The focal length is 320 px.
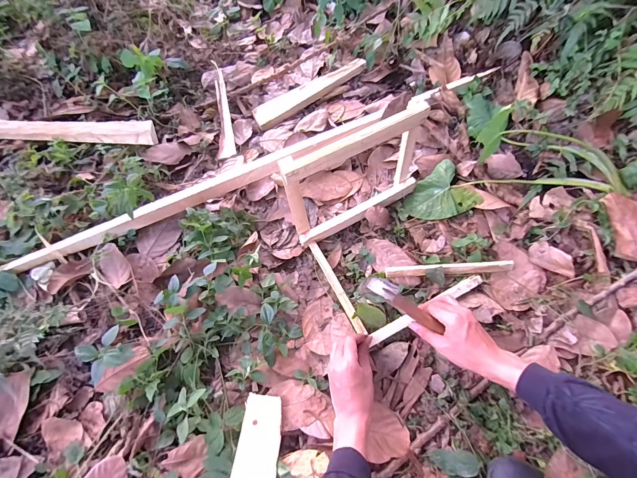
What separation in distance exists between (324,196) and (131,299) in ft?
1.50

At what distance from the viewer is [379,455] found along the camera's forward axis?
19.63 inches

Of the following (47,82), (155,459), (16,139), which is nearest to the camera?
(155,459)

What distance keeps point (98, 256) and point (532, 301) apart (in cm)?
82.6

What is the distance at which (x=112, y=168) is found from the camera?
0.77 metres

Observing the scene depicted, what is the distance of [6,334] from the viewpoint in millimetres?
583

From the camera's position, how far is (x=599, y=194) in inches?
23.11

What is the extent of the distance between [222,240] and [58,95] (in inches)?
29.70

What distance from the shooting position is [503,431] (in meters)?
0.50

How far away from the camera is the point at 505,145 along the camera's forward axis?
723 millimetres

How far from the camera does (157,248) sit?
0.69 m

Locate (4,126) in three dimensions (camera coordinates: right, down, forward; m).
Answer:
(-0.813, -0.293, 0.839)

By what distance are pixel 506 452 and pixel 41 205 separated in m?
0.97

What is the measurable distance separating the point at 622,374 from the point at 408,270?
1.126ft

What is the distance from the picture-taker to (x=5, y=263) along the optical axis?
0.64m

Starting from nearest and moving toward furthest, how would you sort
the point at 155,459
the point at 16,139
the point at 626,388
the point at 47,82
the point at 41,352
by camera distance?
1. the point at 626,388
2. the point at 155,459
3. the point at 41,352
4. the point at 16,139
5. the point at 47,82

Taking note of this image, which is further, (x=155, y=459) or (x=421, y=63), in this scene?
(x=421, y=63)

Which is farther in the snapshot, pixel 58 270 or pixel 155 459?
pixel 58 270

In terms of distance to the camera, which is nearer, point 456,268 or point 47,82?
point 456,268

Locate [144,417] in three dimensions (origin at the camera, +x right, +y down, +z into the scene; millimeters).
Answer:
(-289, 297, 539)

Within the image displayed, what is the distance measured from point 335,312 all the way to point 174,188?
484 mm

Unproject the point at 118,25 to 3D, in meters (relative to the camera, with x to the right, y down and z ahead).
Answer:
(-0.553, -0.589, 0.895)

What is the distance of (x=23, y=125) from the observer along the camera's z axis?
831 mm
